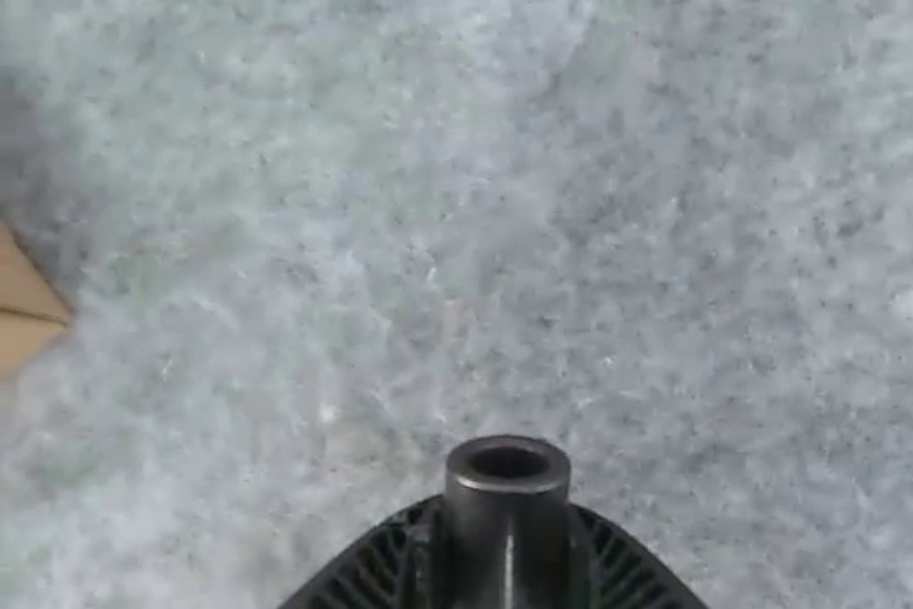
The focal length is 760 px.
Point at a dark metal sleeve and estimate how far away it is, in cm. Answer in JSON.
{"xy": [506, 489], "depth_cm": 11.3}
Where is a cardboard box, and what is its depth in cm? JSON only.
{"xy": [36, 317], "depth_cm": 15.9}
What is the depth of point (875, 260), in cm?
15.7
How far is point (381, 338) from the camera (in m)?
0.163
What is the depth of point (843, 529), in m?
0.157
